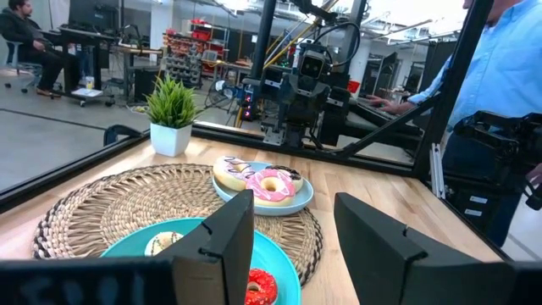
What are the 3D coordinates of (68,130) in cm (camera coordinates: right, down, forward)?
(-219.7, -26.6, 290.5)

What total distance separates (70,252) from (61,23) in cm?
489.8

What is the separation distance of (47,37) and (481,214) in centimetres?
508.1

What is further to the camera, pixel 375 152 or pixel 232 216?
pixel 375 152

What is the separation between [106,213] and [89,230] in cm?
4.5

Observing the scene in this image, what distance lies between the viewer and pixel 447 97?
68.6 centimetres

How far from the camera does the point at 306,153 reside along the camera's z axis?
2.634ft

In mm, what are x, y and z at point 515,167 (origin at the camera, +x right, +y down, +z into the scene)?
(667, 32, 748)

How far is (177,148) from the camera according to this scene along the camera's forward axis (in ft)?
2.21

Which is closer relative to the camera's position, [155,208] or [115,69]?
[155,208]

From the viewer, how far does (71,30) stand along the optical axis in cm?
374.1

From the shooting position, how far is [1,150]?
2286 millimetres

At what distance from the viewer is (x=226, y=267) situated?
63 millimetres

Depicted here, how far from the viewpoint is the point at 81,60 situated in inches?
156.02

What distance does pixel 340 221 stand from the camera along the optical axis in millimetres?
101

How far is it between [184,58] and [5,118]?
2325mm

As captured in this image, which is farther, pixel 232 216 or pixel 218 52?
pixel 218 52
